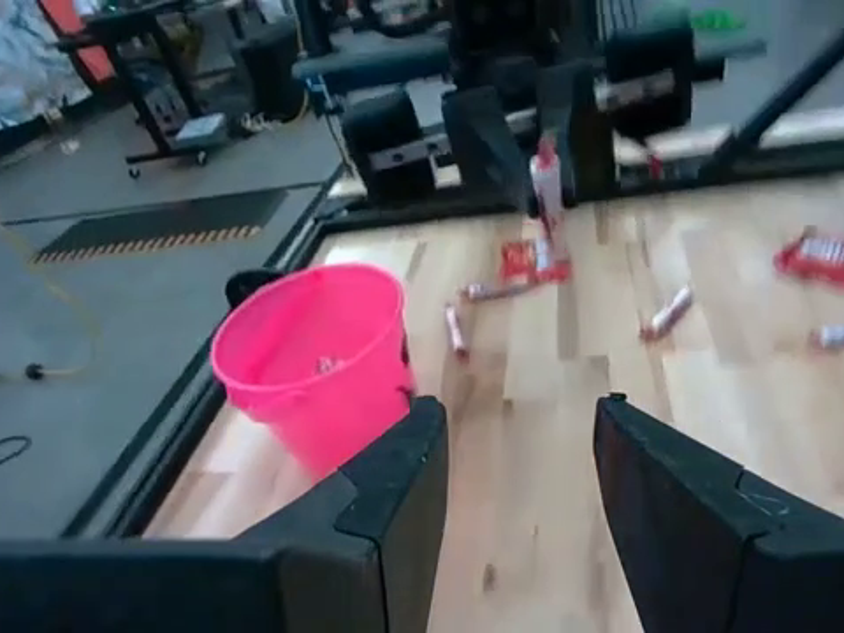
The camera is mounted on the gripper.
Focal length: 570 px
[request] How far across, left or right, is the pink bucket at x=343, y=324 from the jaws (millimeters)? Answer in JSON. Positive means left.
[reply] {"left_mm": 122}
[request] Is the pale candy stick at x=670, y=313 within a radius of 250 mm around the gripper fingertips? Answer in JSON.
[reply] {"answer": false}
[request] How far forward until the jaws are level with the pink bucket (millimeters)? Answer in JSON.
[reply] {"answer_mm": 369}
